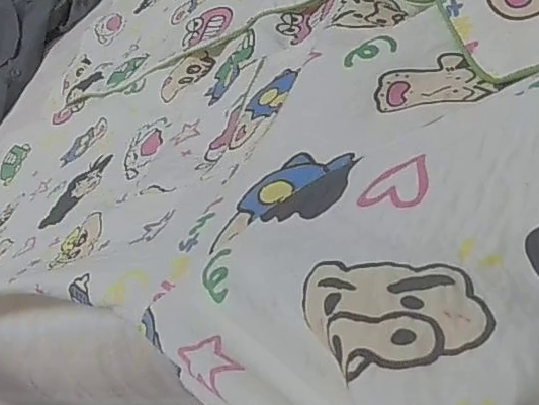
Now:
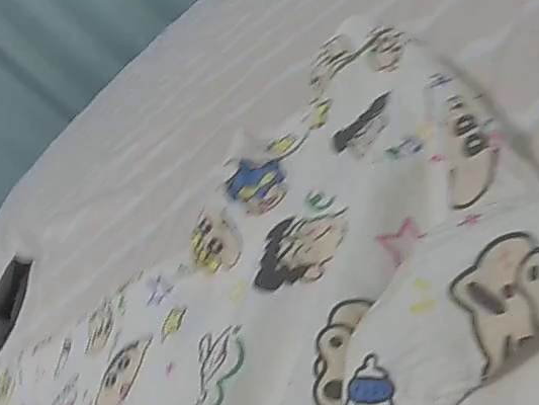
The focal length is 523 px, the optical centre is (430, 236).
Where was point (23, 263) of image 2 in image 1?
out of view
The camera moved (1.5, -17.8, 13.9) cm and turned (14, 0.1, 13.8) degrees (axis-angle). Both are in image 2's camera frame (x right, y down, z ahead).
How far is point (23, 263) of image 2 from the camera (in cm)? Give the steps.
Same point in image 1: out of view, so can't triangulate
Estimated depth ≈ 61.3 cm
